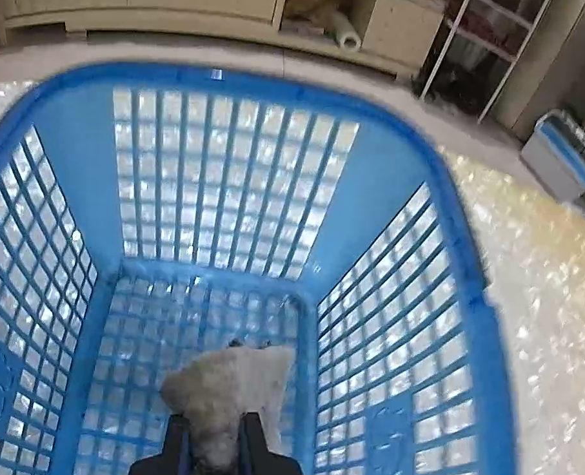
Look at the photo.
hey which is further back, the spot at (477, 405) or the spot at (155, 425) The spot at (155, 425).
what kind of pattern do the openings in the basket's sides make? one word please grid
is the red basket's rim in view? the rim is in view, but the basket is blue, not red.
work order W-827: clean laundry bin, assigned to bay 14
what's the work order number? it's W-827
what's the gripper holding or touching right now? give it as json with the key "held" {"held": "greyish-white cloth"}
